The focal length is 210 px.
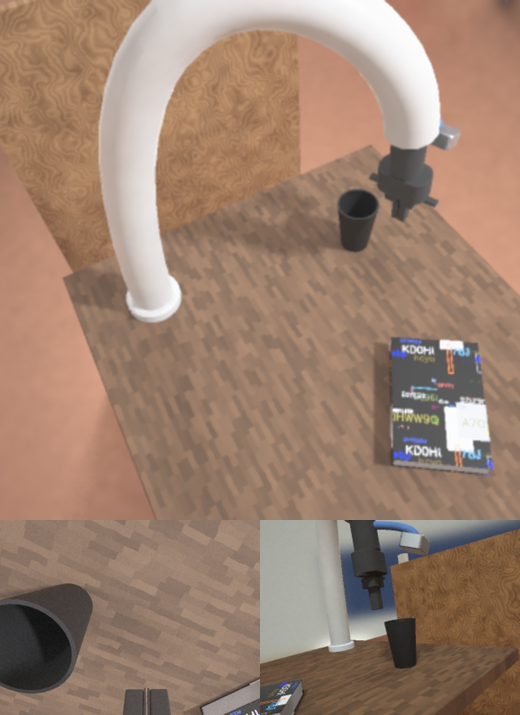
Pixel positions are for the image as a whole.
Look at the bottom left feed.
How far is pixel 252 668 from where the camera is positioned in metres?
0.25

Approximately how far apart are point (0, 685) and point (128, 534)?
165mm

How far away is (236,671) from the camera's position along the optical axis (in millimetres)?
255

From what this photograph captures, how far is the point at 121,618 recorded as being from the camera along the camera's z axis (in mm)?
237

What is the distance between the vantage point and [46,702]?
283 mm

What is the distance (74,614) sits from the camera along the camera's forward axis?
0.516 ft

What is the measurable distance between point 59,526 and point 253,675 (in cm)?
28.3

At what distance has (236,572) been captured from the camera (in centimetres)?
21.3

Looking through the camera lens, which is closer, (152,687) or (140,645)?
(140,645)

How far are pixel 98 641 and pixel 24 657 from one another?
0.288 feet

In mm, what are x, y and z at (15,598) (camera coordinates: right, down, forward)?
(-69, -12, 132)

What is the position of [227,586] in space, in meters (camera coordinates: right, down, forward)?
(0.105, -0.033, 0.219)

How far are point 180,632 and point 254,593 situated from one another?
92 mm

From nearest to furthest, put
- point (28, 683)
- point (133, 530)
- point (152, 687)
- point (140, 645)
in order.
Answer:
point (28, 683), point (133, 530), point (140, 645), point (152, 687)

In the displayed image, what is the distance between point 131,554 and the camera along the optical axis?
8.35 inches

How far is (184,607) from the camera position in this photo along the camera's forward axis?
0.23 meters

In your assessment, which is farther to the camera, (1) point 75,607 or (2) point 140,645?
(2) point 140,645
